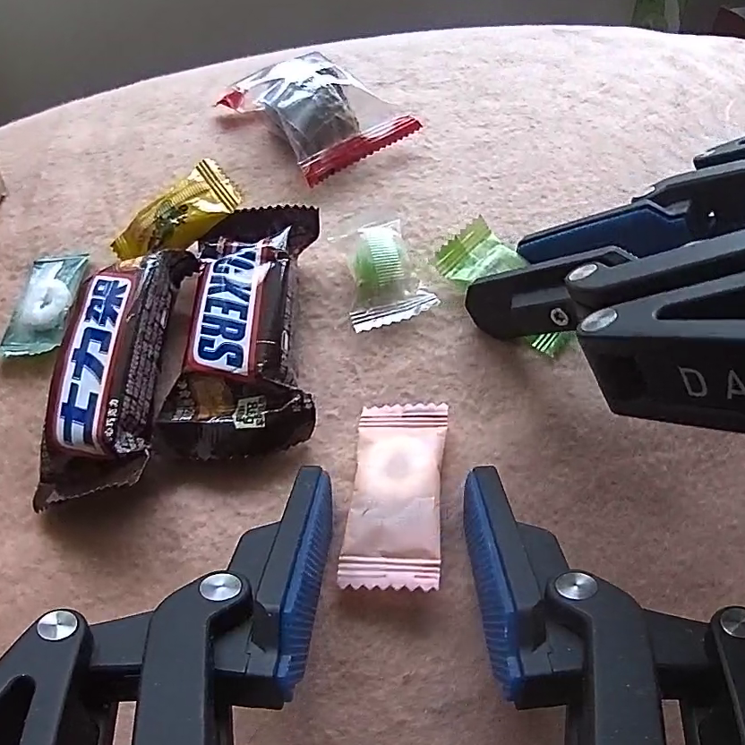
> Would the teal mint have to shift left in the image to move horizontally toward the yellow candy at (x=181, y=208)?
No
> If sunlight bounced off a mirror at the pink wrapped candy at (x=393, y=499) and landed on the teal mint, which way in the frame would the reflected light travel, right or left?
Left
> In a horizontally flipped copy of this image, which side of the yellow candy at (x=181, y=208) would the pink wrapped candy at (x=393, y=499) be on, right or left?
Left
